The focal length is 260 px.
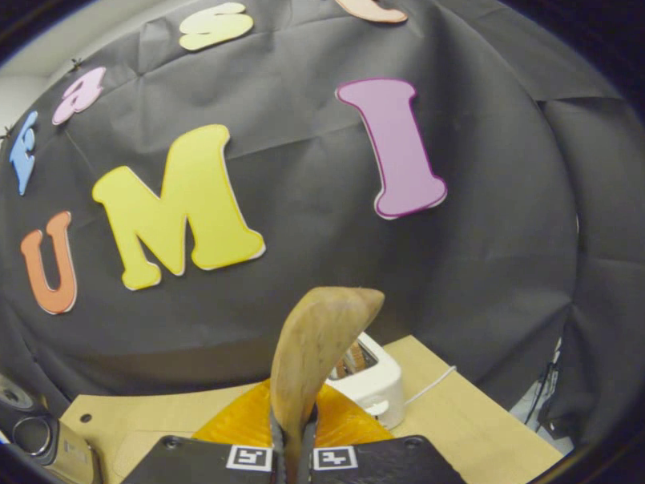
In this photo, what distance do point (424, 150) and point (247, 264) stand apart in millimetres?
404

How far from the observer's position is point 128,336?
464 mm

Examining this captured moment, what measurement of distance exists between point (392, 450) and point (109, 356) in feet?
2.495

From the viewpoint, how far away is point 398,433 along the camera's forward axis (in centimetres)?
31.3

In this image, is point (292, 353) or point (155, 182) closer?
point (292, 353)

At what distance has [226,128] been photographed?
17.15 inches

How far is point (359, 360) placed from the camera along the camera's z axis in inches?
14.14

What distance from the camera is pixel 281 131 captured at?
44.2 cm

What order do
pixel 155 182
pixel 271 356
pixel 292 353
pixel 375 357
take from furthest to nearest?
pixel 271 356
pixel 155 182
pixel 375 357
pixel 292 353

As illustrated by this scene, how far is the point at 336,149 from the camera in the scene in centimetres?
44.0

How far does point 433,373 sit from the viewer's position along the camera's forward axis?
0.453 m

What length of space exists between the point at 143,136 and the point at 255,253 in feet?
1.279

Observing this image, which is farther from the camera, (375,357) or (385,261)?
(385,261)

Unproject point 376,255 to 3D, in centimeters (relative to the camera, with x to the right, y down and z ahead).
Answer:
(10.0, 2.5, 48.2)

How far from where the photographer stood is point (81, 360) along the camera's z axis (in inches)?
17.90

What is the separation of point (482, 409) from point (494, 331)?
262mm

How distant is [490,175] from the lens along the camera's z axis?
46.3cm

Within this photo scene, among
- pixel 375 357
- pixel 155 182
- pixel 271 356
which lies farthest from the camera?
pixel 271 356

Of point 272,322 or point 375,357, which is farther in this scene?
point 272,322

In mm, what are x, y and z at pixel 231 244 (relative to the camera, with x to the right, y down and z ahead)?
(-161, 2, 455)

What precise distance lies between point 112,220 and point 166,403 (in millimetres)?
554

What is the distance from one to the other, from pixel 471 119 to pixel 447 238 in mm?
303

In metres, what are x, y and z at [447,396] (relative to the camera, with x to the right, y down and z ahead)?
(0.248, 0.307, 0.371)
